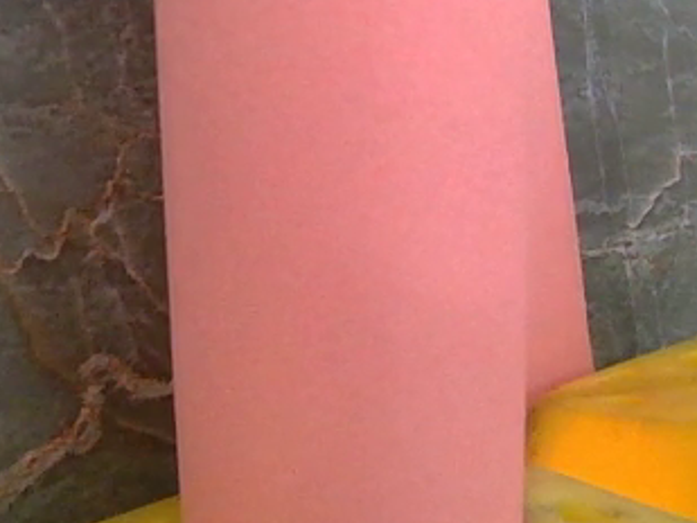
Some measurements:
depth of the spot at (373,463)
In centimeters, please.
Answer: 5.7
Camera distance of the spot at (190,445), in centimeters?
Answer: 6.2
Quick one: how much further out is the spot at (574,332) than the spot at (43,217), in centimeters?
Answer: 4.5
